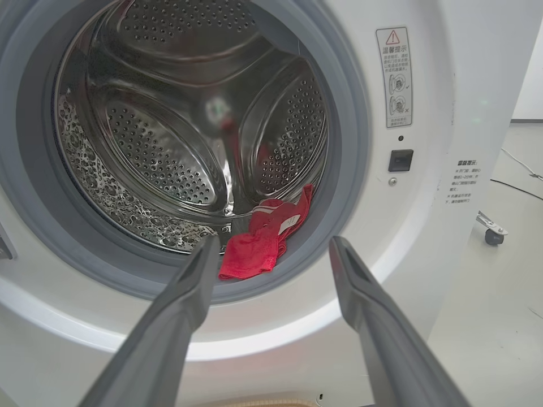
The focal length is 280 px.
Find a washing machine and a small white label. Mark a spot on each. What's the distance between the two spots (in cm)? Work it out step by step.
Washing machine: at (134, 115), depth ≈ 53.0 cm
Small white label: at (393, 43), depth ≈ 21.7 cm
Offset in the image plane ≈ 37.7 cm
Depth offset = 53.0 − 21.7 = 31.3 cm
Distance = √(offset in the image plane² + depth offset²) = √(37.7² + 31.3²) = 49.0 cm
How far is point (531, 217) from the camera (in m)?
1.043
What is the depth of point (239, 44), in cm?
48.5
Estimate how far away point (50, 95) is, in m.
0.252
